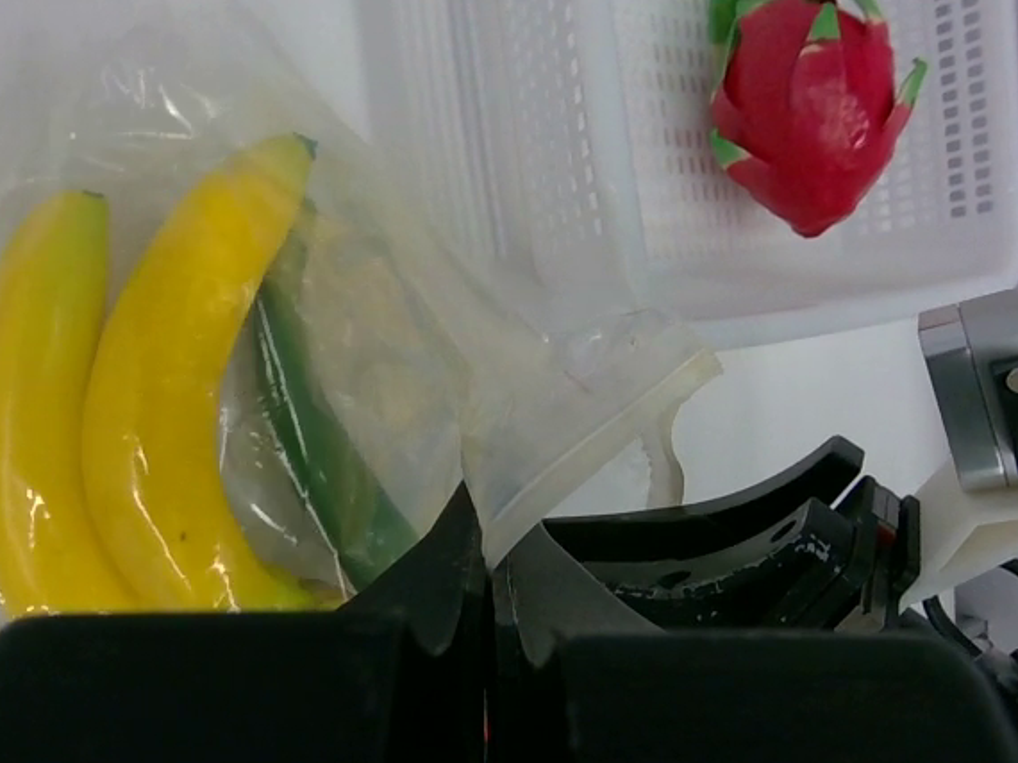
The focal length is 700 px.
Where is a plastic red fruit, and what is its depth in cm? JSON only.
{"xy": [811, 118], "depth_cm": 34.9}
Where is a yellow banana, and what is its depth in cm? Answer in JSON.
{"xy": [161, 511], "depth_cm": 19.9}
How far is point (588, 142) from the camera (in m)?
0.248
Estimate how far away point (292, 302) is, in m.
0.273
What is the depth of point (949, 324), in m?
0.159
